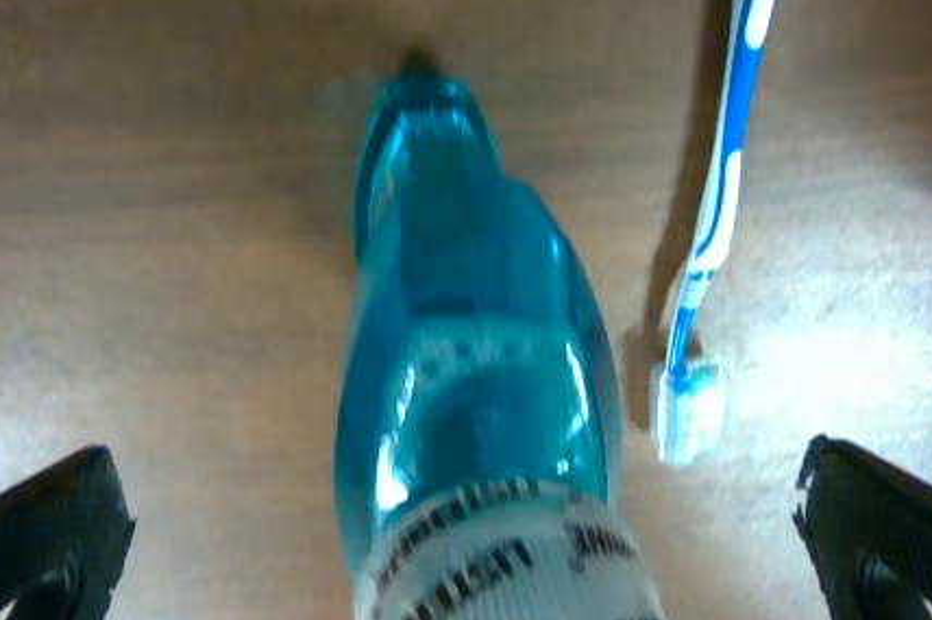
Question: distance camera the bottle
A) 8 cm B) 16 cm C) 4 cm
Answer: A)

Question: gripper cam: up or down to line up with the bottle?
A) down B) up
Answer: B)

